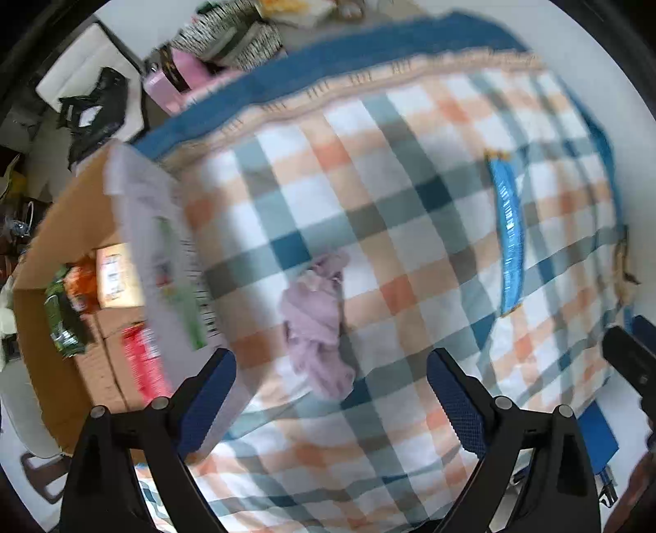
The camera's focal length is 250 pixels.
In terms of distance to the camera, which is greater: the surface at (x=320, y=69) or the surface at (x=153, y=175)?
the surface at (x=320, y=69)
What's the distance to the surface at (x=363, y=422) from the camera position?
21.5 cm
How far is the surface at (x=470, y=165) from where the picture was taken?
20.2 cm
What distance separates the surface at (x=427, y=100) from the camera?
20.5 cm
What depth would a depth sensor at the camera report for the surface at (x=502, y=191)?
18.9 cm
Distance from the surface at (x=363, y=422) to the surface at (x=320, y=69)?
38.7 cm
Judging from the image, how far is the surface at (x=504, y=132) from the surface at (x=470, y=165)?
7.4 cm
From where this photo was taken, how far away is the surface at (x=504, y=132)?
19.3 cm
